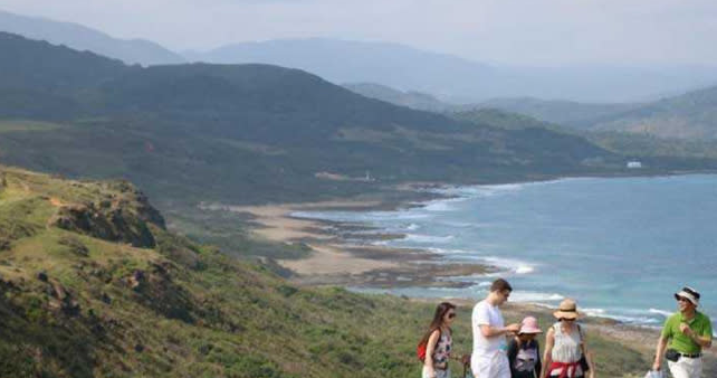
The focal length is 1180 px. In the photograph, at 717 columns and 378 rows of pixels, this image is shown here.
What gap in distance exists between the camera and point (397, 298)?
74511 mm

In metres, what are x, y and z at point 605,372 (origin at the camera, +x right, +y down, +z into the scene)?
(11.59, 8.61, 55.04)

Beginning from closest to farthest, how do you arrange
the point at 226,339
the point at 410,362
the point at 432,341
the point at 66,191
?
1. the point at 432,341
2. the point at 226,339
3. the point at 410,362
4. the point at 66,191

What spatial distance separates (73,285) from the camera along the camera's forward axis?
38450 mm

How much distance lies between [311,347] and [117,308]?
36.6ft

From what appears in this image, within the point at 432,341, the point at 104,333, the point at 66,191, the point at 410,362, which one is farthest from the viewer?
the point at 66,191

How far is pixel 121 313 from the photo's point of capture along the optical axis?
3806cm

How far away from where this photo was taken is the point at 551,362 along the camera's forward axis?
15466 millimetres

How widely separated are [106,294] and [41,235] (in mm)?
5509

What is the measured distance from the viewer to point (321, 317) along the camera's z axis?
197ft

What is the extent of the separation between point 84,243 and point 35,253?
320cm

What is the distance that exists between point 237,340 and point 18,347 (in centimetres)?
1493

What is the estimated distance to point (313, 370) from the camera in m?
40.5

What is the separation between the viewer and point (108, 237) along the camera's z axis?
170 ft

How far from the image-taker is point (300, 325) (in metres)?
54.2

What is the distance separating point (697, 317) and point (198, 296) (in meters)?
34.2

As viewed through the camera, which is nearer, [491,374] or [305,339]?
[491,374]

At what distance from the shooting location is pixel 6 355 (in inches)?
1027

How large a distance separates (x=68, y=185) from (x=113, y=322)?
93.7 feet

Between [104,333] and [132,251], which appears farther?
[132,251]

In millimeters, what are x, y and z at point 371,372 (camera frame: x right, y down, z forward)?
(506, 7241, 46401)

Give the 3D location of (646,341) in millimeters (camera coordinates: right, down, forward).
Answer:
(16032, 8499, 65499)
